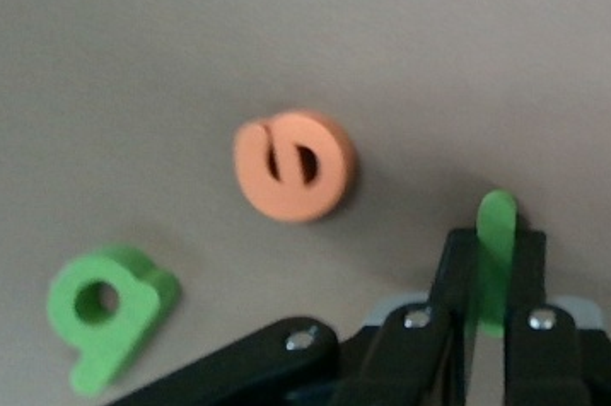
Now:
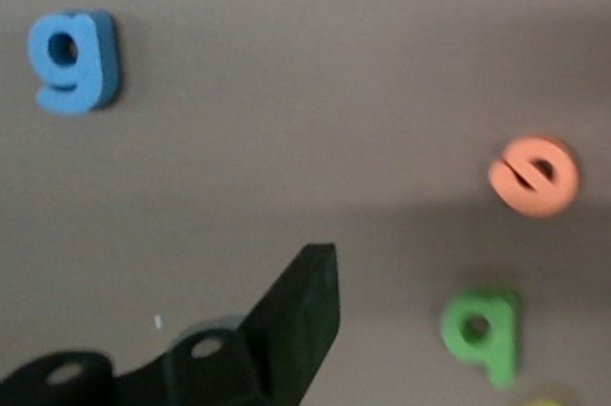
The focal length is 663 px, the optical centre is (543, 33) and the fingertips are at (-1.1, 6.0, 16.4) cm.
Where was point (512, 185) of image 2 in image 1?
[257, 162]
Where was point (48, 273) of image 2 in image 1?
out of view
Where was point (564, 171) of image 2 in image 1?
[329, 178]
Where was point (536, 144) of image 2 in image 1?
[315, 129]
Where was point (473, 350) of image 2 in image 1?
[78, 327]
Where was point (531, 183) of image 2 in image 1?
[282, 172]
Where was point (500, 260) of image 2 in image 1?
[187, 233]
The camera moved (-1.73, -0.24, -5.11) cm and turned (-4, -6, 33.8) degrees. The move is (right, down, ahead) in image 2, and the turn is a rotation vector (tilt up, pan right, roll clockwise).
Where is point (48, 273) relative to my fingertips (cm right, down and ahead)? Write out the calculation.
Match in image 1: out of view, so can't triangulate
Depth by eye: about 23.2 cm
Right of the camera: about -17.6 cm
Down from the camera: about 8.5 cm
From the fingertips = (right, down, depth) - fingertips = (-17.6, 8.5, 23.2) - (-1.1, 6.0, 16.4) = (-16.5, 2.5, 6.8) cm
Between the fingers? no
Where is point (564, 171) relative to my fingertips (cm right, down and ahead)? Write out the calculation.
Match in image 1: (329, 178)
Lens distortion: small
Corrected for the turn = (329, 178) rotated by (4, 6, -33.8) degrees = (501, 201)
Shift in x = 501 - 564 = -63 px
Pixels from centre = 501 - 543 = -42 px
Depth = (focal length * move right - pixels from centre * move ahead) / shift = (663 * (-1.73) - (-42) * (-5.11)) / (-63) = (-1146.99 - 214.62) / (-63) = -1361.61 / (-63) = 21.6 cm
Right of the camera = (x - centre x) * depth / focal length = (564 - 543) * 21.6 / 663 = 0.7 cm
Down from the camera = (y - centre y) * depth / focal length = (171 - 33) * 21.6 / 663 = 4.5 cm
From the fingertips = (right, down, depth) - fingertips = (0.7, 4.5, 21.6) - (-1.1, 6.0, 16.4) = (1.8, -1.5, 5.2) cm
Between the fingers? no
